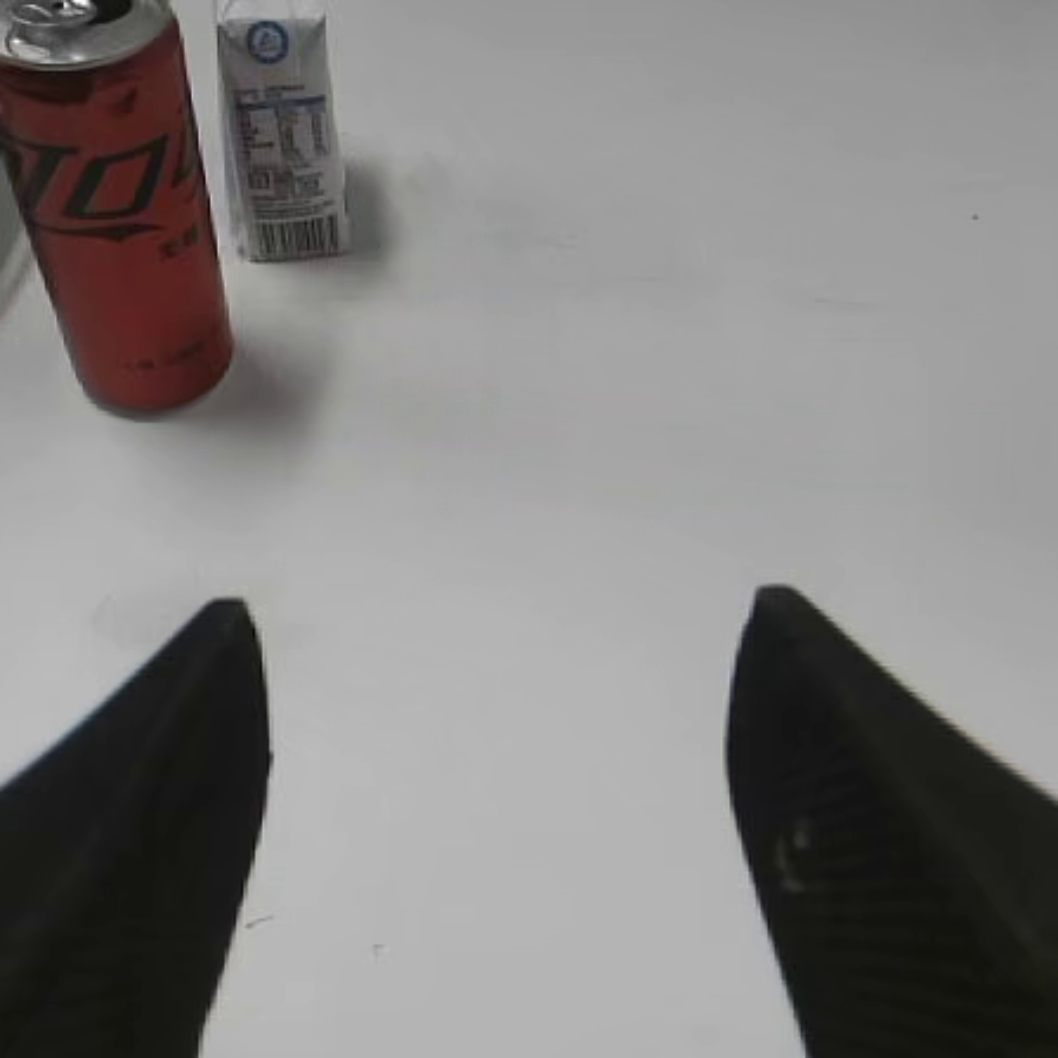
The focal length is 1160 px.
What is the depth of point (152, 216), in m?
0.336
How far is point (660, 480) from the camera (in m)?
0.392
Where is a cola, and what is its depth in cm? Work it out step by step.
Pixel: (107, 183)
Endpoints: (21, 211), (199, 149)
Apparent span = √((199 − 21)² + (211 − 149)²) = 188 px
Physical span ≈ 5.3 cm
Distance from the camera = focal length × physical span ÷ apparent span = 1160 × 5.3 ÷ 188 = 32.7 cm
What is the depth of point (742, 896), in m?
0.305
